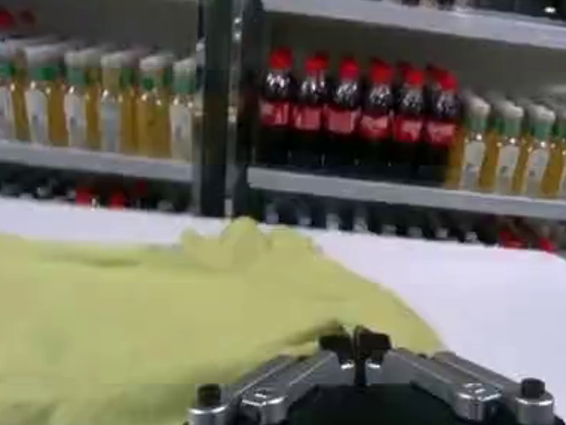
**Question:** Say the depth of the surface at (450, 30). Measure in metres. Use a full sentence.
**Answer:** The picture puts the surface at (450, 30) at a depth of 0.969 meters.

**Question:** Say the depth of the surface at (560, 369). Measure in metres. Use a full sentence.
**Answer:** The picture puts the surface at (560, 369) at a depth of 0.343 meters.

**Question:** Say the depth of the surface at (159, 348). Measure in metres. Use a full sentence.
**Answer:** The picture puts the surface at (159, 348) at a depth of 0.320 meters.

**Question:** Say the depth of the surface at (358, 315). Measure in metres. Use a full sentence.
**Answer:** The picture puts the surface at (358, 315) at a depth of 0.362 meters.

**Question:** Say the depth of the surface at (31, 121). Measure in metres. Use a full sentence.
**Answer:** The picture puts the surface at (31, 121) at a depth of 1.096 meters.

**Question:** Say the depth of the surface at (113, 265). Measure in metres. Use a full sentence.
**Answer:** The picture puts the surface at (113, 265) at a depth of 0.435 meters.

